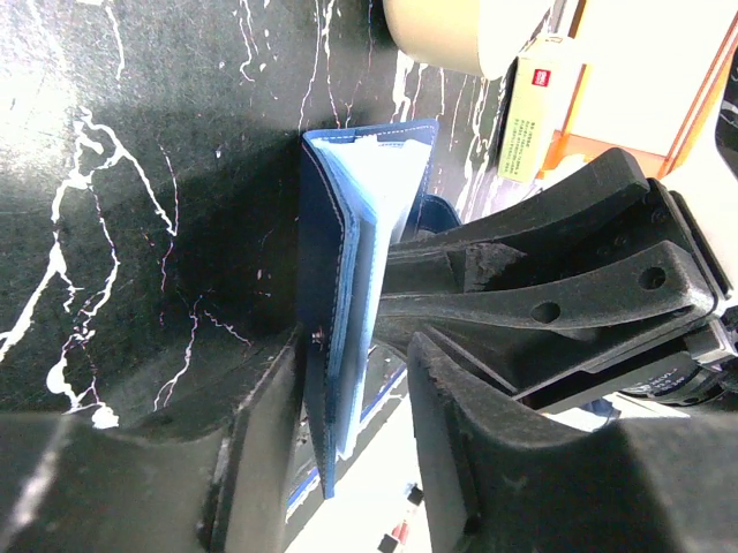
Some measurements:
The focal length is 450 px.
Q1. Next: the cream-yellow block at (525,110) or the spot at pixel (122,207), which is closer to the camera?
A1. spot at pixel (122,207)

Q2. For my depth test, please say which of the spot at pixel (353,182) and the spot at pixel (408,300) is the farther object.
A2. spot at pixel (408,300)

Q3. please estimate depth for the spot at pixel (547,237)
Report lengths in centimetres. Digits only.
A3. 17.8

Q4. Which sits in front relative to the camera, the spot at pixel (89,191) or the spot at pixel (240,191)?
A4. spot at pixel (89,191)

